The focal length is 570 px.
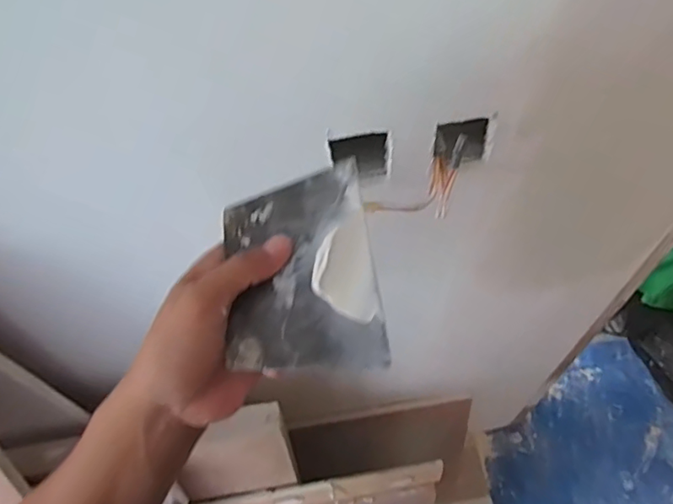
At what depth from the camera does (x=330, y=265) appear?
33.9 centimetres

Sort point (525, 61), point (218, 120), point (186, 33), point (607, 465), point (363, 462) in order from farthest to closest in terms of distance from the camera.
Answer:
point (607, 465) → point (363, 462) → point (218, 120) → point (186, 33) → point (525, 61)

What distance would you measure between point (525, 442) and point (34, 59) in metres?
1.461

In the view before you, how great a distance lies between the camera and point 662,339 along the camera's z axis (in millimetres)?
1443

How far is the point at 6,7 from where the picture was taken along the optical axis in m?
0.470

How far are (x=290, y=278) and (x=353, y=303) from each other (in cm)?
4.5

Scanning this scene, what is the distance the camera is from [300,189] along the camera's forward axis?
381 mm

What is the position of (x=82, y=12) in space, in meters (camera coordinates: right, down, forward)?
(-0.244, -0.230, 0.545)

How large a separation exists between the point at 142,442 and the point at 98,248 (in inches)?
17.42

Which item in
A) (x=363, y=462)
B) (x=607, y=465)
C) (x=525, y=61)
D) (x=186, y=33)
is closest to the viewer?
(x=525, y=61)

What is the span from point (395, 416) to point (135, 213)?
0.690 metres

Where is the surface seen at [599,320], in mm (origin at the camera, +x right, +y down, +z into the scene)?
(460, 120, 994)

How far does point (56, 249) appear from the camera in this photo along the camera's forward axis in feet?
2.239

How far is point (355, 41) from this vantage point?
2.637 feet

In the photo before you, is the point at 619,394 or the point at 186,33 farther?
the point at 619,394

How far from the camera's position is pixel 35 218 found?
0.646 m

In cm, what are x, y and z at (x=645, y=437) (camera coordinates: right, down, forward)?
(83.8, 50.4, 154.0)

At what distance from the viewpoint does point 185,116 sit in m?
0.726

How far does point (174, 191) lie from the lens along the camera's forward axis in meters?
0.767

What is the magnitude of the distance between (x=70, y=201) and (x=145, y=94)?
15.3 centimetres

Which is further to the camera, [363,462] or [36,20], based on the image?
[363,462]

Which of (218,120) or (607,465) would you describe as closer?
(218,120)

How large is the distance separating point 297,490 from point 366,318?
0.775 metres
